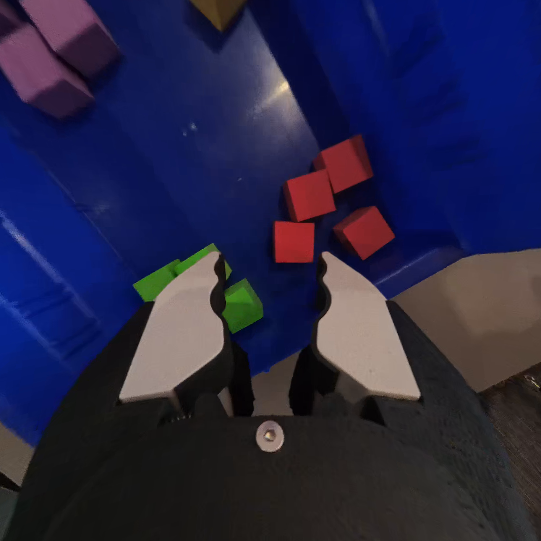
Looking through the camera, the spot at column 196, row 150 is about 15.9 centimeters away.
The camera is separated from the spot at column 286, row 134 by 15.8 centimeters.
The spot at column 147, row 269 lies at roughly 17.7 centimeters from the camera.
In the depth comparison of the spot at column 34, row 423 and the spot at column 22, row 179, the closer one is the spot at column 34, row 423.
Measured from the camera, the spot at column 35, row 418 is 9.2 centimeters away.
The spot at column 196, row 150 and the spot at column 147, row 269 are 9.1 centimeters apart.
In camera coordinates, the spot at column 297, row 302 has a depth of 17.5 centimeters.
